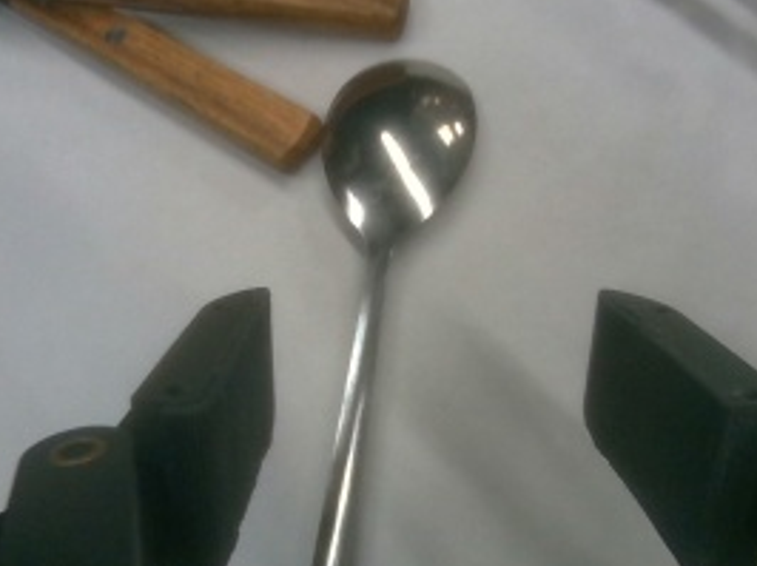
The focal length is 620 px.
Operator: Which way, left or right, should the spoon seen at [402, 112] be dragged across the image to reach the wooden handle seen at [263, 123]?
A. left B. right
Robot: A
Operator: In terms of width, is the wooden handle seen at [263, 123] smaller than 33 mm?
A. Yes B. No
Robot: A
